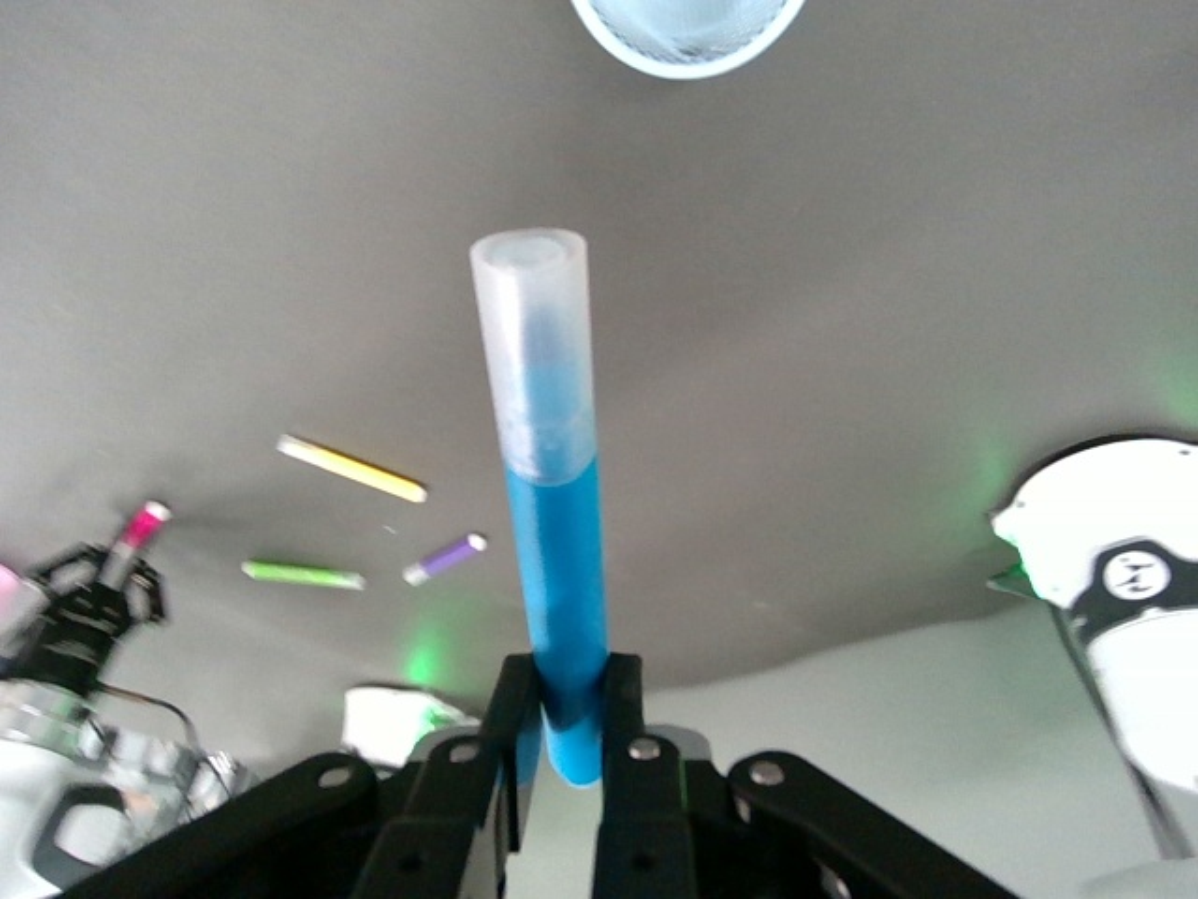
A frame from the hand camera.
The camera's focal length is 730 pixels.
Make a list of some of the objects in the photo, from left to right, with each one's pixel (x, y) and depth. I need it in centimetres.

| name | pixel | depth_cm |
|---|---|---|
| green marker | [261, 570] | 84.7 |
| yellow marker | [328, 459] | 66.3 |
| purple marker | [472, 544] | 76.9 |

